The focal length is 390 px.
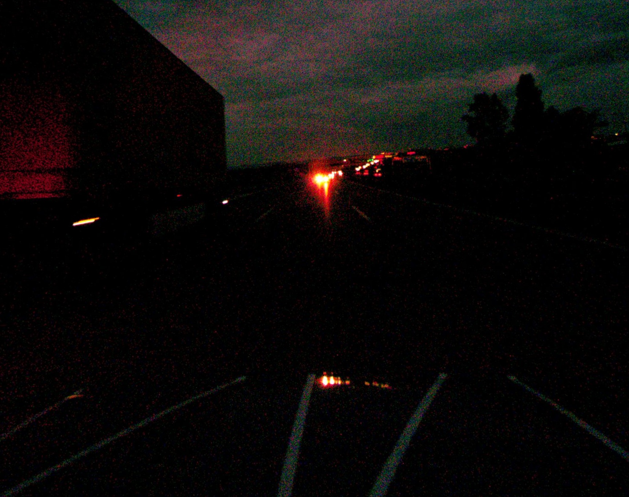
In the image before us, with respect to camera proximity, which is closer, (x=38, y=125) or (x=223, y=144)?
(x=38, y=125)

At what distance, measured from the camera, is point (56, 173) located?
4372 millimetres

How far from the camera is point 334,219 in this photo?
14.2m

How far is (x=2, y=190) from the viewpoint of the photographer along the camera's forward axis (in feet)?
14.5

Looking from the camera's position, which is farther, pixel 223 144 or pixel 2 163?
pixel 223 144

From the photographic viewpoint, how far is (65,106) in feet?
13.7

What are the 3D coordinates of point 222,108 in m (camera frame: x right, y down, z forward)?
(-2.74, -4.10, 10.98)

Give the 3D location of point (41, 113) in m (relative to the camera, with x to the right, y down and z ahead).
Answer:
(-3.15, -1.53, 4.25)

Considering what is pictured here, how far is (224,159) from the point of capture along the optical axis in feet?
37.0

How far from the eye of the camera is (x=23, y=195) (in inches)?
173

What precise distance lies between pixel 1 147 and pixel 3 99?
565mm

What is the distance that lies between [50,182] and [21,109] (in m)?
0.91

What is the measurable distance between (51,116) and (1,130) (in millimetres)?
623

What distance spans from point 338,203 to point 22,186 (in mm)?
17178

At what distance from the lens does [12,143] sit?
4.37 metres

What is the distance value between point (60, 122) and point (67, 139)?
8.0 inches

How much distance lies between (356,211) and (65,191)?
43.0 ft

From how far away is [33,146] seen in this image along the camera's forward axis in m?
4.34

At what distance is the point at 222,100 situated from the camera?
10.9 metres

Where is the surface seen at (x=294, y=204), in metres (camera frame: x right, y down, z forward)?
(-1.09, -2.38, 21.30)
